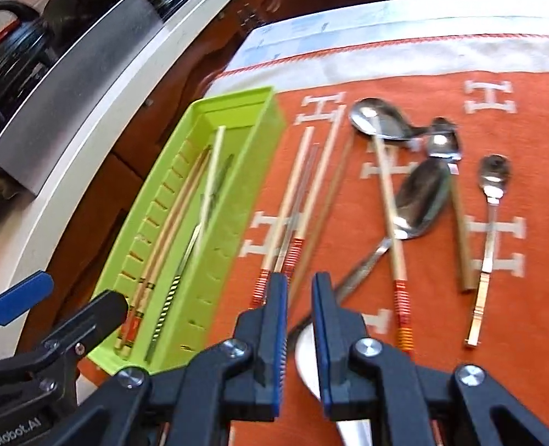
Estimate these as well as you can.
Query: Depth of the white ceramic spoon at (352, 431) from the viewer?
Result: Around 16.3 cm.
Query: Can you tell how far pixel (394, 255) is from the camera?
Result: Around 21.6 cm.
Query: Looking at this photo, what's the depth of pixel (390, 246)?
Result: Around 22.6 cm.
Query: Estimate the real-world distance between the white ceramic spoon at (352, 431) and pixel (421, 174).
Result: Around 17.7 cm.
